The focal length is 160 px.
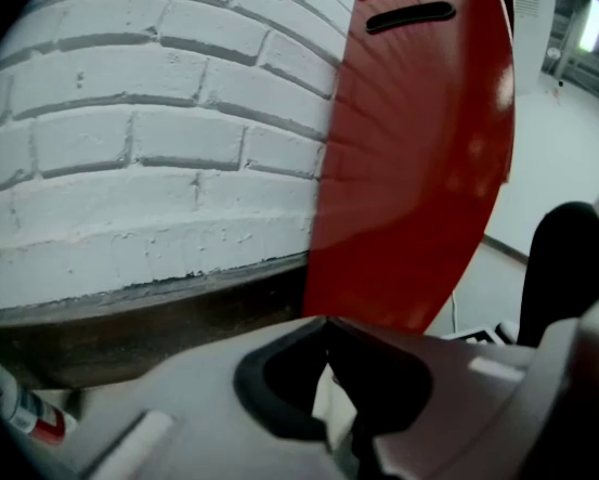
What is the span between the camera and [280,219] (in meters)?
0.254

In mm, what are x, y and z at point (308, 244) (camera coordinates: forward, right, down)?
(307, 16, 8)

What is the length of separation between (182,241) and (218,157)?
0.351 feet

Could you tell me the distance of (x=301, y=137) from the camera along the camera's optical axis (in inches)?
8.66

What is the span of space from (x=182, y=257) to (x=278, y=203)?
5.93 inches

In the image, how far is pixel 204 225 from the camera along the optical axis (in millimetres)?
190

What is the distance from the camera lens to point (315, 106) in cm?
20.5

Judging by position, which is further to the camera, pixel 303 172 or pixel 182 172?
pixel 303 172

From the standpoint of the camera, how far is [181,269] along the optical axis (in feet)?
0.604

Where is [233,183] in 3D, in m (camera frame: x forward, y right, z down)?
(0.197, -0.085, -0.071)

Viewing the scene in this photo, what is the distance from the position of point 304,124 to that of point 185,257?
244 millimetres

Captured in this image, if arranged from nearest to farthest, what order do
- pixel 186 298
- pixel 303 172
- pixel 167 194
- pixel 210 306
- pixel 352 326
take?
pixel 352 326
pixel 167 194
pixel 186 298
pixel 210 306
pixel 303 172

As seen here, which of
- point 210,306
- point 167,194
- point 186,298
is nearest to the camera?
point 167,194

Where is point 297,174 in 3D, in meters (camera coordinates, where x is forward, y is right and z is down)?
(0.247, -0.005, -0.102)

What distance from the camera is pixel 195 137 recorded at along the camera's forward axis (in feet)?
0.485

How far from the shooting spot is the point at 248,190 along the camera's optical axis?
0.693ft

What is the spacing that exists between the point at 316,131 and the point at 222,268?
0.249m

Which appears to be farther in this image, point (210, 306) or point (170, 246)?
point (210, 306)

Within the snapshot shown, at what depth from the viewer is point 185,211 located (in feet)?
0.569

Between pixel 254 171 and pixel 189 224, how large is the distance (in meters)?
0.105

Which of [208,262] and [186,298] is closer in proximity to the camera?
[186,298]

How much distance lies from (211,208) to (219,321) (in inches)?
6.37

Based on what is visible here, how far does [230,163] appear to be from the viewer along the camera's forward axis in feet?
0.604
